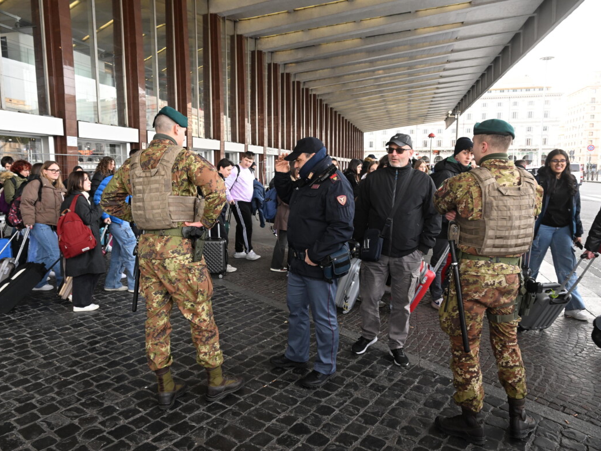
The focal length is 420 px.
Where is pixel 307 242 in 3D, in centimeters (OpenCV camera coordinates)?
(5, 13, 332)

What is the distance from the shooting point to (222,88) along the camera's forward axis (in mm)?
17447

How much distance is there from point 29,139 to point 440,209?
10058 millimetres

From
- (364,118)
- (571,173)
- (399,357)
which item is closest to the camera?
(399,357)

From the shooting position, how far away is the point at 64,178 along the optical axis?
32.9 feet

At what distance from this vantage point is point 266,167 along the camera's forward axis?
22903 mm

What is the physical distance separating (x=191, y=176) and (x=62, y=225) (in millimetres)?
2677

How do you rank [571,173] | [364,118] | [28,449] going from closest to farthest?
[28,449] → [571,173] → [364,118]

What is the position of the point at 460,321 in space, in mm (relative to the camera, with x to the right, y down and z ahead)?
(1006, 607, 2692)

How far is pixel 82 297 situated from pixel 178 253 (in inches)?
112

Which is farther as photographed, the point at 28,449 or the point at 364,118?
the point at 364,118

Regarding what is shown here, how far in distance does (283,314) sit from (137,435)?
96.2 inches

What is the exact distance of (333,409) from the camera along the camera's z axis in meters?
3.05

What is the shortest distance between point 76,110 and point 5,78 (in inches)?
64.1

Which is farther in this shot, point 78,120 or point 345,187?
point 78,120

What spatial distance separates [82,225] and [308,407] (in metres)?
3.36

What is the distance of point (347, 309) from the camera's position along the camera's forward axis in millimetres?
5010

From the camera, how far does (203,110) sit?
17.0m

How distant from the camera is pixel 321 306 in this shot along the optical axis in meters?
3.37

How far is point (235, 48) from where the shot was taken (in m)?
18.9

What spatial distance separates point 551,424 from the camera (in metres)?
2.91

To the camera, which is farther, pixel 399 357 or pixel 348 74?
pixel 348 74

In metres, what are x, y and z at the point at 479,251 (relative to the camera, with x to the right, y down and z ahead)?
(1.13, 0.17, 2.69)
